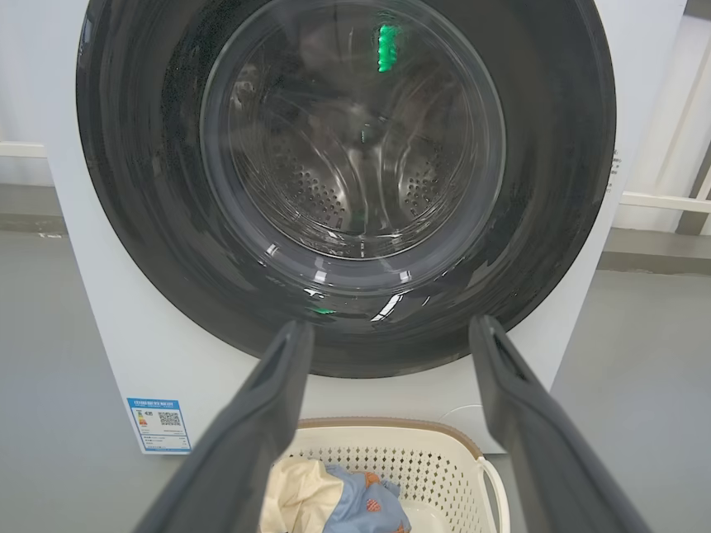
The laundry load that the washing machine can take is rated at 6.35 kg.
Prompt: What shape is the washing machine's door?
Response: Round, like a circle

Prompt: What's the camera depth reading for the door at pixel [561, 136], in centimeters? Format: JSON
Response: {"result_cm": 33.9}

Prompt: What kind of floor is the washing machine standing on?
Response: It is standing on a smooth, plain grey floor.

Prompt: Tell me how far into the scene the basket at pixel [404, 457] sits, measured from the camera. Measure in centimeters. Format: JSON
Response: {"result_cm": 53.3}

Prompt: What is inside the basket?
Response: There are some cream and blue cloth items in the basket.

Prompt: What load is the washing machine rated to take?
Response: The washing machine is rated to take a load of 6.35 kg.

